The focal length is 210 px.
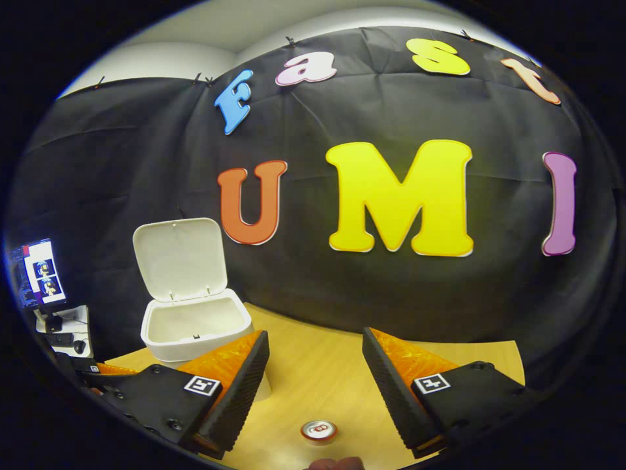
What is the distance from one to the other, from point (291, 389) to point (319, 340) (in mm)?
232

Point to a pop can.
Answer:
(319, 431)

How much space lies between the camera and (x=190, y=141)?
0.799 meters

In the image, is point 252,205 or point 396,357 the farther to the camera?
point 252,205

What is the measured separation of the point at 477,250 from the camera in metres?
0.373

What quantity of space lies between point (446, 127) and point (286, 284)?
2.256 ft

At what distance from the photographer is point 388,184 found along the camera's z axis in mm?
458

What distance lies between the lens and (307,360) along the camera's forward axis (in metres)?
0.500

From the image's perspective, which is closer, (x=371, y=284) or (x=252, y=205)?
(x=371, y=284)

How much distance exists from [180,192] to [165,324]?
0.741 m

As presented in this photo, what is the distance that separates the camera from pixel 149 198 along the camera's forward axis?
0.684m

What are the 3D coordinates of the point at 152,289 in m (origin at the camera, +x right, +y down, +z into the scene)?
(-0.353, 0.132, 0.344)

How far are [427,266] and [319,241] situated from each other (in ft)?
0.956

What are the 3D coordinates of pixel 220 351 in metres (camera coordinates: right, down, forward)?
(-0.059, 0.083, 0.104)

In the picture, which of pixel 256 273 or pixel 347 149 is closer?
pixel 347 149

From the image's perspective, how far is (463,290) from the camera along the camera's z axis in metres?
0.404

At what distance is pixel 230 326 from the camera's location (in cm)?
44.4

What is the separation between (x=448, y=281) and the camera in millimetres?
420
